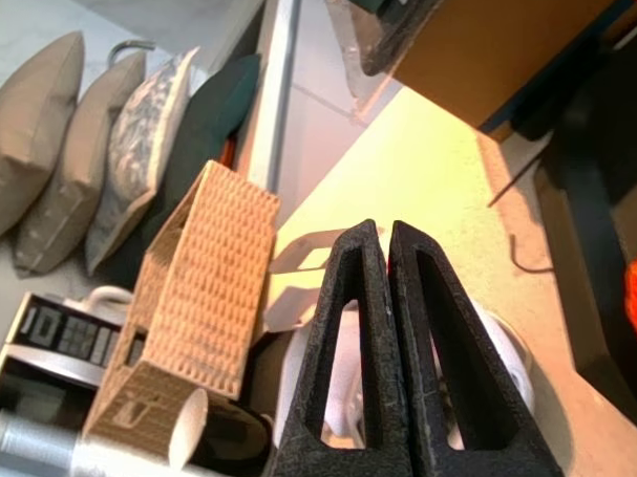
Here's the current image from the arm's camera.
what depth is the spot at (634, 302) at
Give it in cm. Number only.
37.3

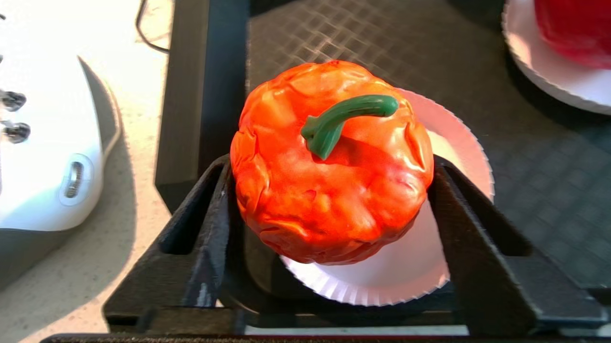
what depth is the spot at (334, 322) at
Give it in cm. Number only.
14.8

